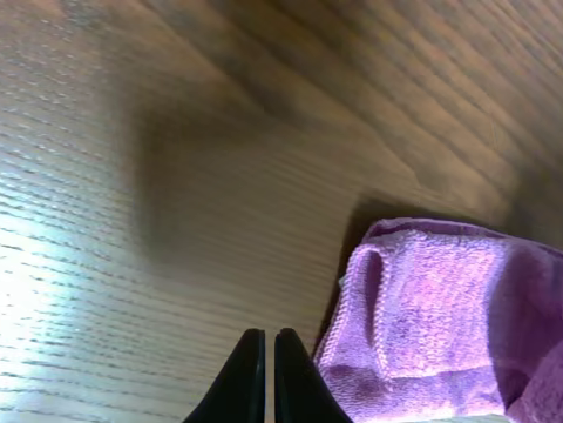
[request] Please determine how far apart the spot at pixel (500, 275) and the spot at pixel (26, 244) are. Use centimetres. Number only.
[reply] 21.0
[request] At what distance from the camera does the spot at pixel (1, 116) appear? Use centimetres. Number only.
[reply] 11.9
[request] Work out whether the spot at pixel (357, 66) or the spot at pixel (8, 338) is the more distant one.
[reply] spot at pixel (357, 66)
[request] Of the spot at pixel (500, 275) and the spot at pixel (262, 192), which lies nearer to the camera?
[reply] spot at pixel (262, 192)
